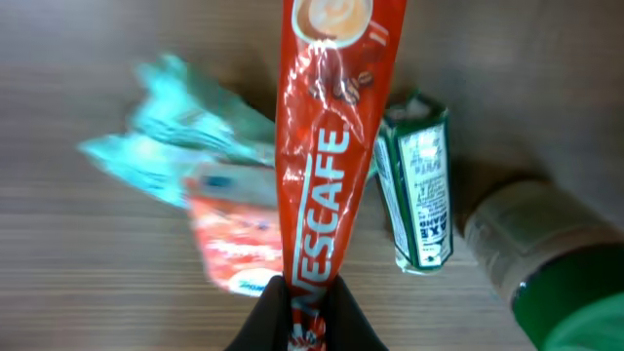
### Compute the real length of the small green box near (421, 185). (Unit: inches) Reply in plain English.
The length of the small green box near (421, 185) is about 4 inches.

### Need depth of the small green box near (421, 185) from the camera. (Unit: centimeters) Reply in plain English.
The estimated depth of the small green box near (421, 185) from the camera is 16 centimeters.

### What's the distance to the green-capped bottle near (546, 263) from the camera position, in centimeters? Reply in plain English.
Looking through the camera, the green-capped bottle near (546, 263) is about 15 centimeters away.

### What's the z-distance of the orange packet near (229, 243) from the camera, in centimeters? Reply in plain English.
Along the camera's viewing axis, the orange packet near (229, 243) is 14 centimeters out.

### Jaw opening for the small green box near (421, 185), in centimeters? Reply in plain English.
The span of the small green box near (421, 185) from edge to edge is 4 centimeters.

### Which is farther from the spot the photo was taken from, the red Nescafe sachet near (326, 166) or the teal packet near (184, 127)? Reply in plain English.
Between the red Nescafe sachet near (326, 166) and the teal packet near (184, 127), the greater distance from the camera belongs to the teal packet.

